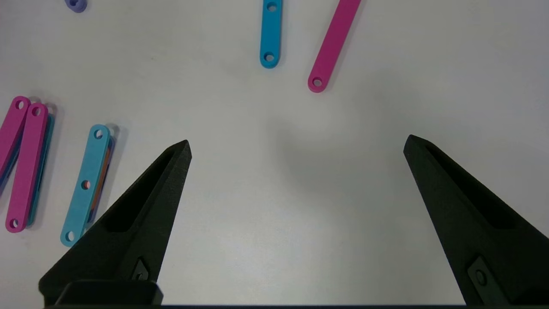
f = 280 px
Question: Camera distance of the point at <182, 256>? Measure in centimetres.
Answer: 25.8 centimetres

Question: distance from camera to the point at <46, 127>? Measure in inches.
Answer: 11.1 inches

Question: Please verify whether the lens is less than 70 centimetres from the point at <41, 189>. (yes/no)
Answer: Yes

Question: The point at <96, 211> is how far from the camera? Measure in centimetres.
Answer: 27.2 centimetres

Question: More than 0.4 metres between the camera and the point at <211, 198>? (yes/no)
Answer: No

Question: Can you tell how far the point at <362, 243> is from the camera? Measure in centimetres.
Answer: 24.2 centimetres

